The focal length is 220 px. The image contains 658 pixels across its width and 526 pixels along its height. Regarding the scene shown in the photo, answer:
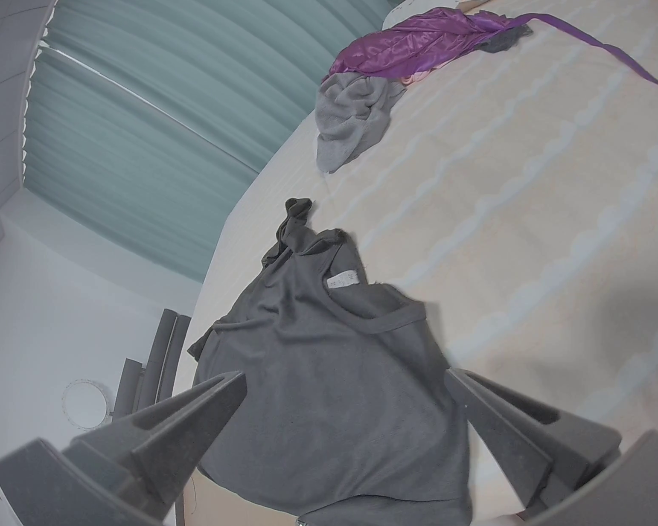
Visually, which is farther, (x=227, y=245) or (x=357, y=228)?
(x=227, y=245)

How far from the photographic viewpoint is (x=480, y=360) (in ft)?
0.386

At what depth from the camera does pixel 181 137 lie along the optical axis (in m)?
1.343

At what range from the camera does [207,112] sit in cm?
125.2

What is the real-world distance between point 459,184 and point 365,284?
136 millimetres

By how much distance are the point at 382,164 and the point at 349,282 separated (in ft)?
0.619

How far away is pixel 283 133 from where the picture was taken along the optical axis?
1438 mm

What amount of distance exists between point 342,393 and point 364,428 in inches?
1.53

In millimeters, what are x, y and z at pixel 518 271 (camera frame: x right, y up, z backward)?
(128, -6, -120)

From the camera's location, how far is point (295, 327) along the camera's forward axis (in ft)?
0.913

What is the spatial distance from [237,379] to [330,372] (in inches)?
5.47

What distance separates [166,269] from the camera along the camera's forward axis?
2275 millimetres

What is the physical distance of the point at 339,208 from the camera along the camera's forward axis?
0.338 meters

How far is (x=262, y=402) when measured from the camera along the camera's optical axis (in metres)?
0.260

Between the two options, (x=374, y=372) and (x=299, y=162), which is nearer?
(x=374, y=372)

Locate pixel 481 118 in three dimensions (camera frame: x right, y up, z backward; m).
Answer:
(0.175, 0.169, -0.194)

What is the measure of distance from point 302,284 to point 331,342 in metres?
0.111

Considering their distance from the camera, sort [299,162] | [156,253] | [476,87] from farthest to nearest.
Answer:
[156,253] → [299,162] → [476,87]

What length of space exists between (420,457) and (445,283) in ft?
0.420

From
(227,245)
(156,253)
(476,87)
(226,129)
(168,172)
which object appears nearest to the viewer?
(476,87)

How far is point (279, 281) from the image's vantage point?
1.206 feet

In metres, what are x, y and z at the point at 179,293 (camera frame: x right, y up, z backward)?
(-1.743, -0.347, -2.292)

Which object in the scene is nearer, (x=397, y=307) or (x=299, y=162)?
(x=397, y=307)
